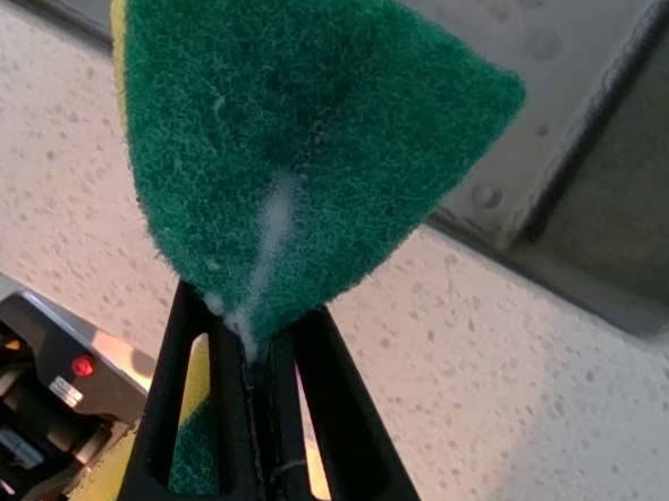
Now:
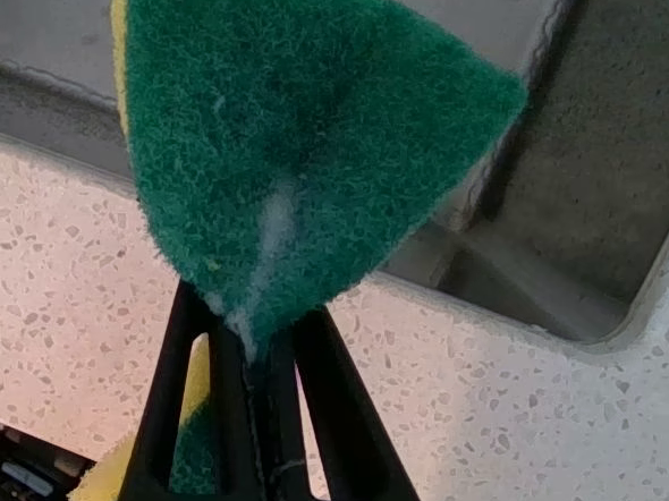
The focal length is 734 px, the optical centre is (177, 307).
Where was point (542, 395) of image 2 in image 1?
[598, 371]
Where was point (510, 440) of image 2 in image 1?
[565, 407]
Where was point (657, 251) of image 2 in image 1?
out of view
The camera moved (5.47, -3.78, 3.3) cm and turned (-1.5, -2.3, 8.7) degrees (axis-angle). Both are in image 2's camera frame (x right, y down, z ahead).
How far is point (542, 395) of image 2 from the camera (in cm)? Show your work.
In image 1: (598, 371)
Lens distortion: small
With the camera's turn undone = (598, 371) rotated by (1.5, 2.3, -8.7) degrees = (641, 285)
Shift in y = 285 - 395 = -110 px
Pixels from centre = 285 - 307 = -22 px
Depth = (focal length * move down - pixels from centre * move ahead) / shift = (734 * (-3.78) - (-22) * 3.3) / (-110) = (-2774.52 - (-72.6)) / (-110) = -2701.92 / (-110) = 24.6 cm
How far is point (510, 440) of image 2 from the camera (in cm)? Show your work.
In image 1: (565, 407)
Lens distortion: small
With the camera's turn undone = (565, 407) rotated by (1.5, 2.3, -8.7) degrees = (612, 326)
Shift in y = 326 - 440 = -114 px
Pixels from centre = 326 - 307 = 19 px
Depth = (focal length * move down - pixels from centre * move ahead) / shift = (734 * (-3.78) - 19 * 3.3) / (-114) = (-2774.52 - 62.7) / (-114) = -2837.22 / (-114) = 24.9 cm
